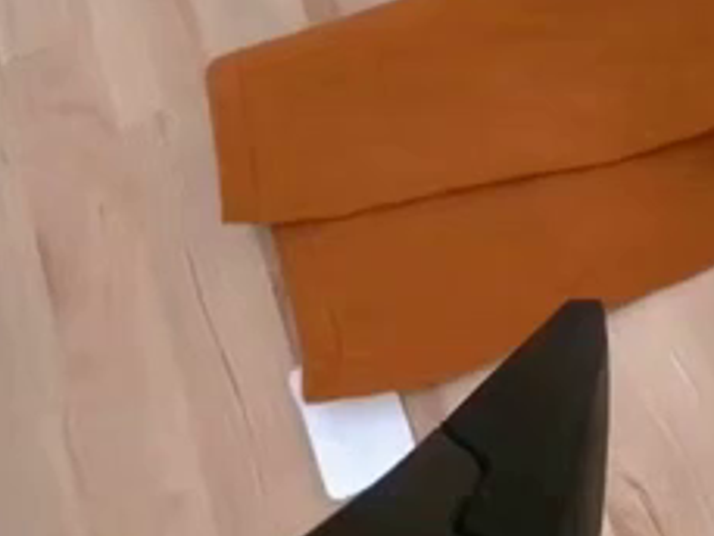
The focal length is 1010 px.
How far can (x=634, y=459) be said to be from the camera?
13.52 inches

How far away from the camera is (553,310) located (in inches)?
14.13

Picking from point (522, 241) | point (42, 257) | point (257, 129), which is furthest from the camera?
point (42, 257)

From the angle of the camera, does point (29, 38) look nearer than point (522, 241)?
No

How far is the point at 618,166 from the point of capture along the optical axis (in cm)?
35.8

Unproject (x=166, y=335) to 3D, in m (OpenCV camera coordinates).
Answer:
(-0.070, 0.025, 0.421)

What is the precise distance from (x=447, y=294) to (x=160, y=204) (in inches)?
5.11

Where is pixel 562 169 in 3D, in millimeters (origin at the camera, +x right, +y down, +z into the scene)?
(76, -36, 364)

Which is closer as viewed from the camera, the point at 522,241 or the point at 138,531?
the point at 522,241

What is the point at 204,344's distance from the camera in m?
0.414

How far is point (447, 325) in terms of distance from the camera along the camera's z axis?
1.223 feet

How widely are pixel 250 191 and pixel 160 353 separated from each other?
0.242 ft

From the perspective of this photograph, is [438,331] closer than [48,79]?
Yes

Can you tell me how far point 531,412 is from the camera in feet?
0.255

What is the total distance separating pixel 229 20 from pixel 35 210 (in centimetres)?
11.2

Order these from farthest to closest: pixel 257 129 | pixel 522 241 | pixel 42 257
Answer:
pixel 42 257 → pixel 257 129 → pixel 522 241

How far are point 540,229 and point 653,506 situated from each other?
0.105 m

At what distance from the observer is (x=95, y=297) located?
0.437 metres

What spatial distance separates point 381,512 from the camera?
65 millimetres

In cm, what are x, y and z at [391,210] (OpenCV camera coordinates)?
(1.5, -2.2, 39.0)

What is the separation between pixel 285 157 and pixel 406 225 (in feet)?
0.176

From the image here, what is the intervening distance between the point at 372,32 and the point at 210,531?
7.68 inches

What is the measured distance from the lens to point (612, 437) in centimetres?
34.7
